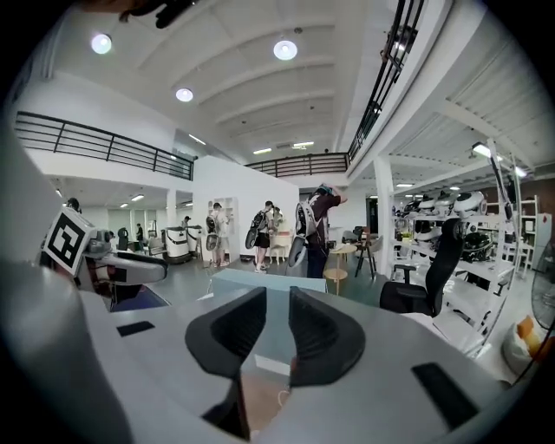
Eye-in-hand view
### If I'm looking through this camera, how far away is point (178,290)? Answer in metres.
about 1.85 m

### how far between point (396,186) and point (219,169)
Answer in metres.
about 6.34 m

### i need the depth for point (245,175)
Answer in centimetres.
about 374 cm

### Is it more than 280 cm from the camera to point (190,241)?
yes

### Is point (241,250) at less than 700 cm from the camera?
yes

